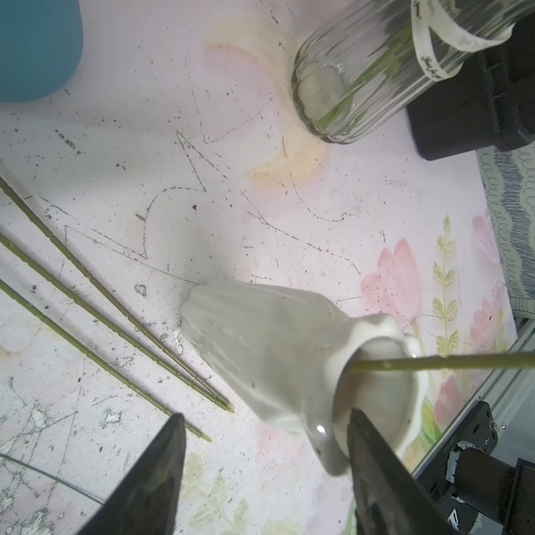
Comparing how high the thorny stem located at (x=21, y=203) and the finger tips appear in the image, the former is higher.
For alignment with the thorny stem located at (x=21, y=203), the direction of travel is left.
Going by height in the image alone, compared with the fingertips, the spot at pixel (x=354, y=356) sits higher.
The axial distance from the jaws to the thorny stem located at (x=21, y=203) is 12.5 centimeters.
